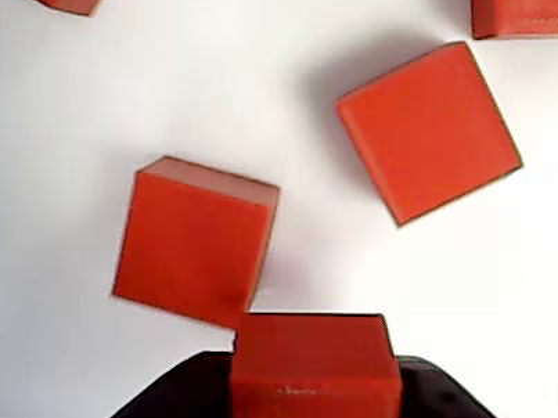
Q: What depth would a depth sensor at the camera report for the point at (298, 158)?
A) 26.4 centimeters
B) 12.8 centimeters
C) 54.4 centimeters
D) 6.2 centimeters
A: B
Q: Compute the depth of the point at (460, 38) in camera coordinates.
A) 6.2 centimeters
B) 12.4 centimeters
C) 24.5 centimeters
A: B
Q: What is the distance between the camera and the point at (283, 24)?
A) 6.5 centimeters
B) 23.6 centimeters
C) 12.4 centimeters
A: C
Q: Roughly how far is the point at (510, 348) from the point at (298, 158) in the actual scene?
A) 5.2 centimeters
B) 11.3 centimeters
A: A
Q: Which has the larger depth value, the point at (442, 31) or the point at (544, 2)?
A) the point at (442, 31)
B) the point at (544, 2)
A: A
